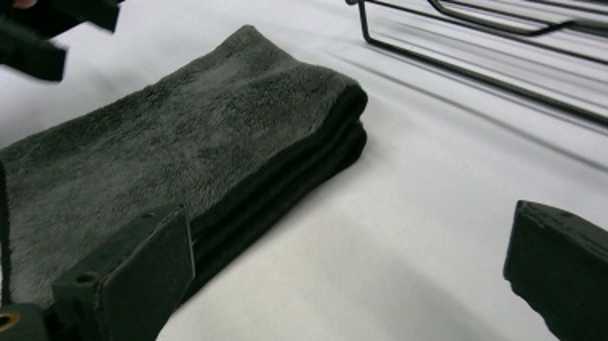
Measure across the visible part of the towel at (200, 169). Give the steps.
Physical size ≈ 20.6 cm
Edge pixels: (2, 270), (361, 88)
Size in pixels = √((361 - 2)² + (270 - 88)²) = 402 px
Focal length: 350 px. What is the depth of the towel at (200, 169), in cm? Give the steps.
Depth = focal length × physical size / size in pixels = 350 × 20.6 / 402 = 17.9 cm
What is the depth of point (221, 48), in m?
0.260
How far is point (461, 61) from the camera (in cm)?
22.5
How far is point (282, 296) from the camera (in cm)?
15.4
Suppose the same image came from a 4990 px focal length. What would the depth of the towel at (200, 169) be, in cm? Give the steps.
Depth = focal length × physical size / size in pixels = 4990 × 20.6 / 402 = 255.7 cm
